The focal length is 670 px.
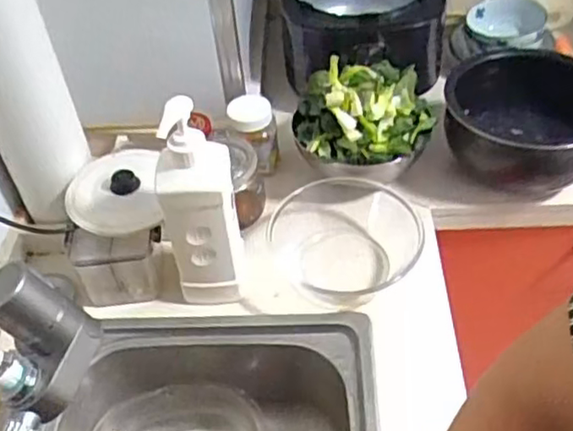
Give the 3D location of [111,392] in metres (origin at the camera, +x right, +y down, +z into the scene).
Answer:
(-0.223, 0.226, 0.854)

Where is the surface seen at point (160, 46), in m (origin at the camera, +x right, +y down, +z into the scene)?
(-0.223, -0.297, 1.173)

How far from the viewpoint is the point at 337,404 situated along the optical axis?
85.1 cm

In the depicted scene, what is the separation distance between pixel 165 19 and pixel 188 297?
0.487 metres

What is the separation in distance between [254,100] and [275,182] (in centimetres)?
12.0

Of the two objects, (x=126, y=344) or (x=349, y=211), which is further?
(x=349, y=211)

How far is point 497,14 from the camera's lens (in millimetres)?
1127

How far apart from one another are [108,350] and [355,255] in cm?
33.5

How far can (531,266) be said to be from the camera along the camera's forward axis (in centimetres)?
102.1

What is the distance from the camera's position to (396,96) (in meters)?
0.904

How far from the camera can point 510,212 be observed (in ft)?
3.109

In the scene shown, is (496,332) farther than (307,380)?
Yes

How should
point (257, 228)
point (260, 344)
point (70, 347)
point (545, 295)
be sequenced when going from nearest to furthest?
point (70, 347), point (260, 344), point (257, 228), point (545, 295)

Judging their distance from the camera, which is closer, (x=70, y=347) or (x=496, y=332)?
(x=70, y=347)

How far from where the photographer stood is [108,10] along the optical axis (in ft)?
3.417

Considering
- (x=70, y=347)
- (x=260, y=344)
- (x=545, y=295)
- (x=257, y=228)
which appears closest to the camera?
(x=70, y=347)

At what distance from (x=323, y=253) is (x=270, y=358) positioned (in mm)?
154

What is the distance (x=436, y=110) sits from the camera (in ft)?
3.656

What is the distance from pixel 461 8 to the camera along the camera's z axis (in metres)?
1.124

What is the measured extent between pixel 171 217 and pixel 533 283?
59.2cm

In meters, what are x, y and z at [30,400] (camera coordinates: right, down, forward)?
(-0.239, 0.172, 0.623)

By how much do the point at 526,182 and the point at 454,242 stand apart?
13.9 cm

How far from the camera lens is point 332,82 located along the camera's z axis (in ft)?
2.996
